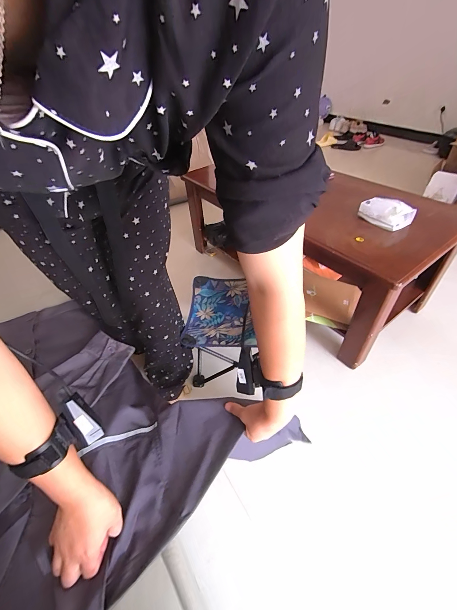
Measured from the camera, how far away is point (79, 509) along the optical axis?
13.97 inches

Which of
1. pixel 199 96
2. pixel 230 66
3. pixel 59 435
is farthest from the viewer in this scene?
pixel 59 435

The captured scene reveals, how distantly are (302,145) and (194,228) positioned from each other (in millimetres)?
1265

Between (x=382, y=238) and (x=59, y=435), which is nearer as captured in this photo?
(x=59, y=435)

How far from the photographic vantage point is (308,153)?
9.10 inches

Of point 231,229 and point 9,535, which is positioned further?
point 9,535

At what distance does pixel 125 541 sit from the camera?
0.39 meters

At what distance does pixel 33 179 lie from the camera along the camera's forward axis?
0.752 feet

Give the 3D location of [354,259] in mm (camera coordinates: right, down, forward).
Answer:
(361, -131, 781)

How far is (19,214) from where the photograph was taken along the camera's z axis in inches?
17.88

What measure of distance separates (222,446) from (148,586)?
0.20 m

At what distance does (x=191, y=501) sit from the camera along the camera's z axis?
0.42 metres

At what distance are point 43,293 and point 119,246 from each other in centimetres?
50.7

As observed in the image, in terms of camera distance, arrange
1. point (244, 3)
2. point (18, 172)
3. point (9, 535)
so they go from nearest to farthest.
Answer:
point (244, 3) < point (18, 172) < point (9, 535)

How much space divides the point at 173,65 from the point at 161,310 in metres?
0.49

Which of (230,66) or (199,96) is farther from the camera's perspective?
(199,96)

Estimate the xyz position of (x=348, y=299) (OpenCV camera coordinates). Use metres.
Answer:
(0.432, -0.020, 0.987)

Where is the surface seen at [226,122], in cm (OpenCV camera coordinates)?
(-0.1, -14.0, 21.0)

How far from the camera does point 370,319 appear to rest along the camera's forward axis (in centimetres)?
81.2

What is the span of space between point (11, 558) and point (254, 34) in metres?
0.65

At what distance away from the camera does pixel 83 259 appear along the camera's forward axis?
548 millimetres

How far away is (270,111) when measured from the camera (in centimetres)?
19.5

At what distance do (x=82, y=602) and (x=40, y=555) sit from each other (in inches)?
3.76
